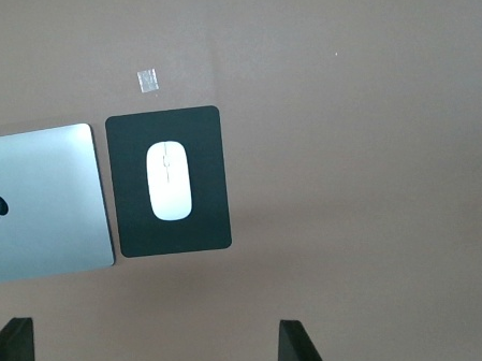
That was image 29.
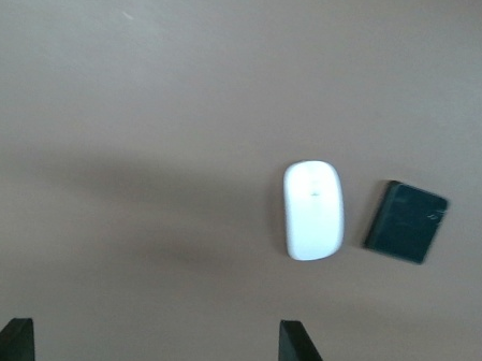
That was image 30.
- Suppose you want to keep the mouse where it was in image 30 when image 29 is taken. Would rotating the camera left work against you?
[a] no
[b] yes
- a
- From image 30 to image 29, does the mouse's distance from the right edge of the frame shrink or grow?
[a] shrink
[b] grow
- b
